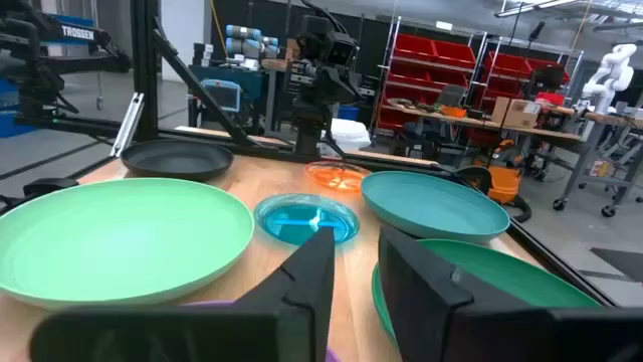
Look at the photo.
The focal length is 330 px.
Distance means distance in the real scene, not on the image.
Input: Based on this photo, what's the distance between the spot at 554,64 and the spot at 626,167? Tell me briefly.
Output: About 1.21 m apart.
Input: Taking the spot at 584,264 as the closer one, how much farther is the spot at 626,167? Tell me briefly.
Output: 0.95 m more distance.
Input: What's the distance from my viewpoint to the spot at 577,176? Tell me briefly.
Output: The camera is 2.87 m from the spot at 577,176.
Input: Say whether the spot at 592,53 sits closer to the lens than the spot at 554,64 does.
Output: Nope.
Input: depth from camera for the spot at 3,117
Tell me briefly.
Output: It's roughly 2.69 m from the lens.
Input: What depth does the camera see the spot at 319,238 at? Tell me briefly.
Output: Close to 0.09 m.
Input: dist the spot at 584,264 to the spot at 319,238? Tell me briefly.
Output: Straight line: 2.63 m.
